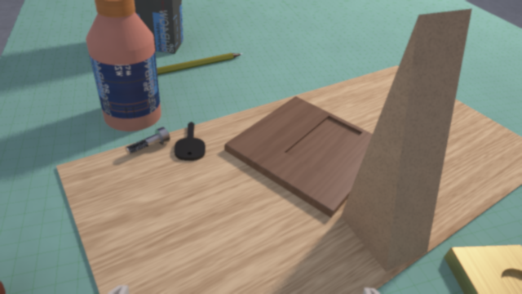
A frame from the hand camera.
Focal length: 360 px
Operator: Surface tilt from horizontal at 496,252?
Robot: roughly 0°
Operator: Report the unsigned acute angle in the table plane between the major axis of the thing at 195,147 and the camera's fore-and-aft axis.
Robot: roughly 11°
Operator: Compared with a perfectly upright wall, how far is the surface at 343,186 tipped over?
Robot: roughly 90°
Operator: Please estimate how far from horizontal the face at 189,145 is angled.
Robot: roughly 0°
